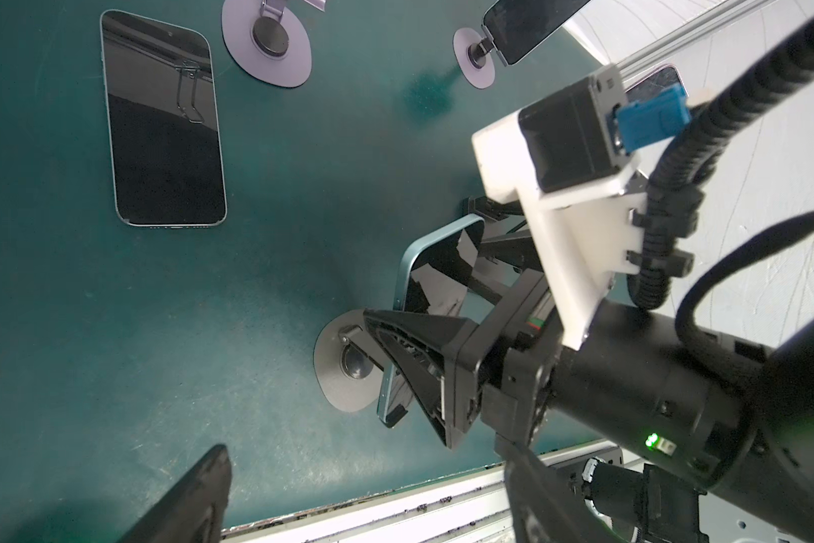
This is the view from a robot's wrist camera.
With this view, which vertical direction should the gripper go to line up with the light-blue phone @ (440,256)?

Up.

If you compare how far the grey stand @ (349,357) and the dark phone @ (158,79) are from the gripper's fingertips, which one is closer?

The grey stand.

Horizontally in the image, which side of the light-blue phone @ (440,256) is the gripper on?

Left.

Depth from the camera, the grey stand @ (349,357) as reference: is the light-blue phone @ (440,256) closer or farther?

Closer.

